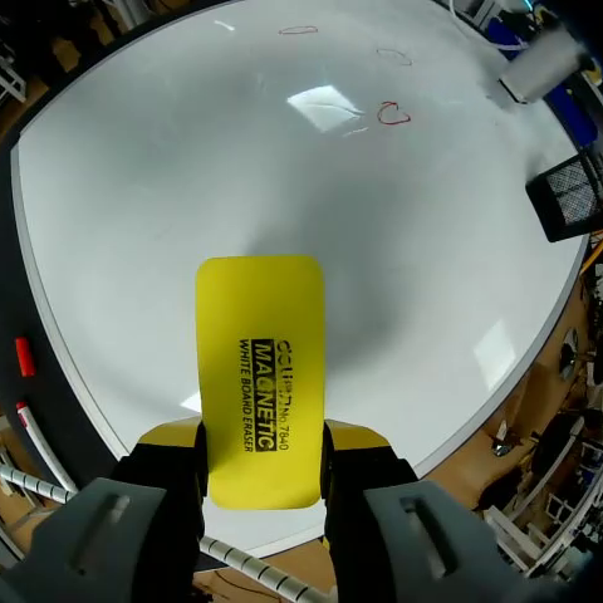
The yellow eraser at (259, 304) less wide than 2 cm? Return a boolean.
false
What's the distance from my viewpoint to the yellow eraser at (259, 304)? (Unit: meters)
around 0.089 m
